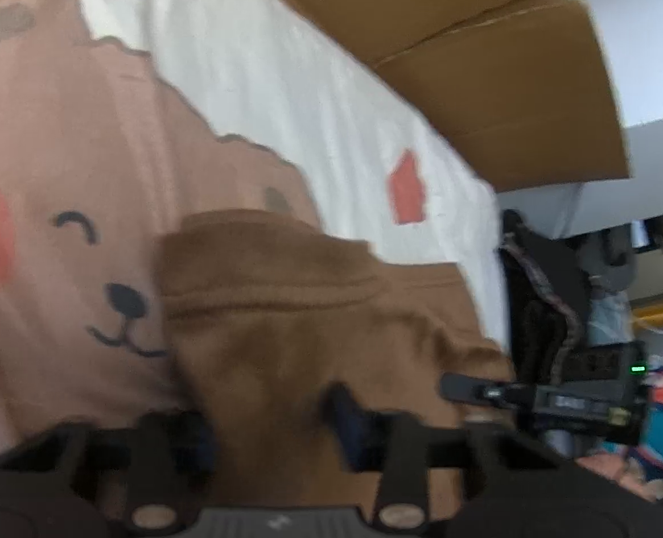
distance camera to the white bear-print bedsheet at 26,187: 0.094 meters
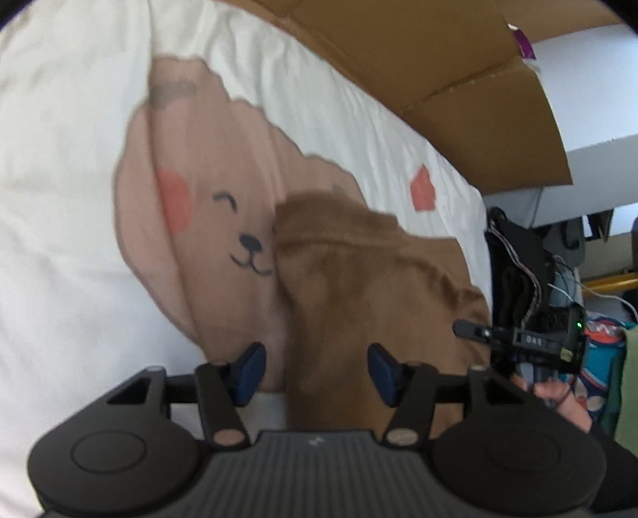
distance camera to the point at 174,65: 0.131 meters
